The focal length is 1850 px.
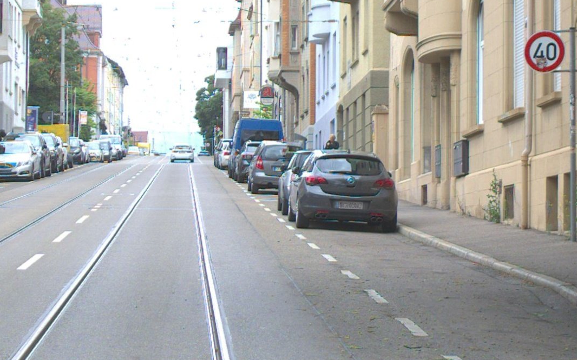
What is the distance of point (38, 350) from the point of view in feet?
45.2

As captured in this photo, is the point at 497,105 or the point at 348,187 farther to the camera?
the point at 497,105

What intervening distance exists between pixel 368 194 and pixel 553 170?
470cm

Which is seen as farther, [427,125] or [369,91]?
[369,91]

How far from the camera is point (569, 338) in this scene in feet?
52.0

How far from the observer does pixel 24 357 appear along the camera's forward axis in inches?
528

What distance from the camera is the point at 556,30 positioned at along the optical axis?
29.3 meters

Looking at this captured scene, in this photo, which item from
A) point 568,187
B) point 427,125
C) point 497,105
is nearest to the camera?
point 568,187

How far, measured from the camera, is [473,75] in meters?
37.6

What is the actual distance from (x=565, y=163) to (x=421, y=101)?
19.3m

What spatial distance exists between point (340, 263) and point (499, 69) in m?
13.7

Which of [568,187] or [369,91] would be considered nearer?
[568,187]

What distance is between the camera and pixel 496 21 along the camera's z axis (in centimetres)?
3659

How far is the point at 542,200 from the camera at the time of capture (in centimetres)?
2962

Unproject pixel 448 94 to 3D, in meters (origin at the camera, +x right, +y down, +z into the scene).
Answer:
(3.47, -1.84, 40.32)

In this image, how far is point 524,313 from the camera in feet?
58.3

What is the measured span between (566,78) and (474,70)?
8533 mm

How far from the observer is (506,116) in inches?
1333

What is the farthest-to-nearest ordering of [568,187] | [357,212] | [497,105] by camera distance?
[497,105] → [357,212] → [568,187]

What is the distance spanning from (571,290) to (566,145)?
912 centimetres

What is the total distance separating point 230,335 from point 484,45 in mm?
22260

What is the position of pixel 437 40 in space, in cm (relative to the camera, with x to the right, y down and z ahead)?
(310, -289, 3883)

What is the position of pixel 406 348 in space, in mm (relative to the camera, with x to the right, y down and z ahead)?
(911, 1296, 14366)
